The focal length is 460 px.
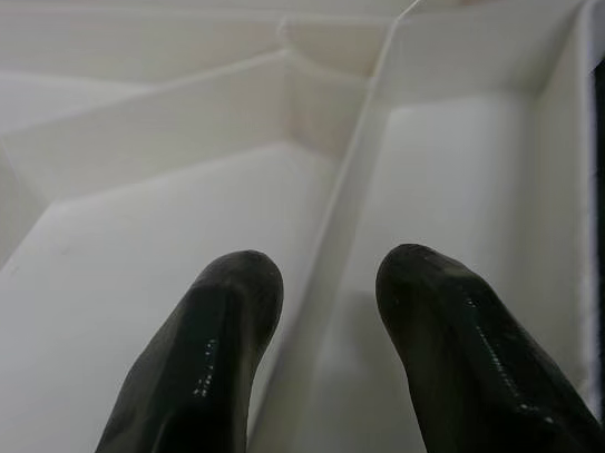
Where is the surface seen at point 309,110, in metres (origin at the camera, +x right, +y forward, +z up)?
(0.002, 0.164, 0.042)

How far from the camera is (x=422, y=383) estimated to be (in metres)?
0.077

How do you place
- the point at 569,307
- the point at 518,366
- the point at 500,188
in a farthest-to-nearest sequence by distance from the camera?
the point at 500,188 > the point at 569,307 > the point at 518,366

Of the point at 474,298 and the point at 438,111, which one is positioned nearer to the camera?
the point at 474,298

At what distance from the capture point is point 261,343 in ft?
0.274

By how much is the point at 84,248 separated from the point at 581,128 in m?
0.162

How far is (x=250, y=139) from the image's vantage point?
0.174m

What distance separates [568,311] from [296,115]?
0.364 ft

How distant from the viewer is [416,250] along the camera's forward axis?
93 mm

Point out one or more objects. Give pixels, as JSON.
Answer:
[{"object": "thin white rib", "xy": [352, 214]}]

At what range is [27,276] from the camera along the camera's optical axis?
0.535 feet

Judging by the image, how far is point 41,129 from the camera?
16.9cm

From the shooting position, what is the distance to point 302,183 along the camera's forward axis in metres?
0.160

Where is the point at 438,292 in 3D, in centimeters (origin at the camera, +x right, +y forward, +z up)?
(2.2, 7.4, -1.1)

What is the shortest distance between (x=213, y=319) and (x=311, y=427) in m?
0.040

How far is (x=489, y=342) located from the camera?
0.063 m

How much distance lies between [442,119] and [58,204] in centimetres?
15.3

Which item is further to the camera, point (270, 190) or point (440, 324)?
point (270, 190)
